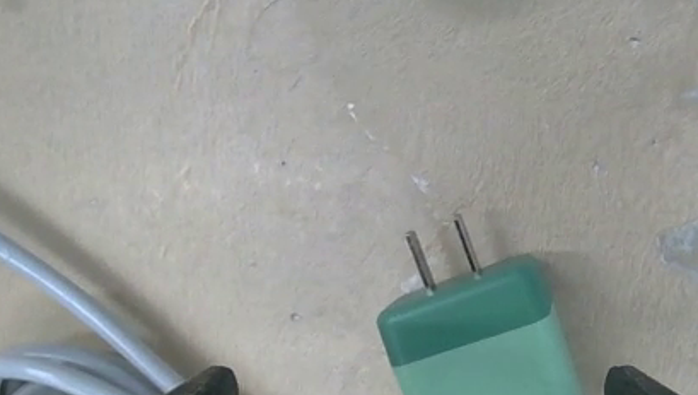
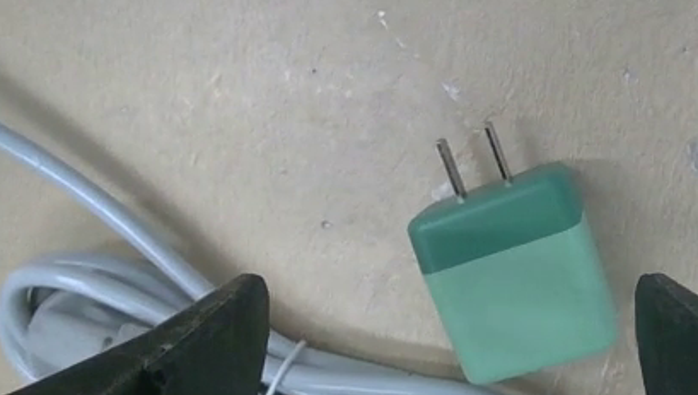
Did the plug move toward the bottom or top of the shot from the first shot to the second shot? top
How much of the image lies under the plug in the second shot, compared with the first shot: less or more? more
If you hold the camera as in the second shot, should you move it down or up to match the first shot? up
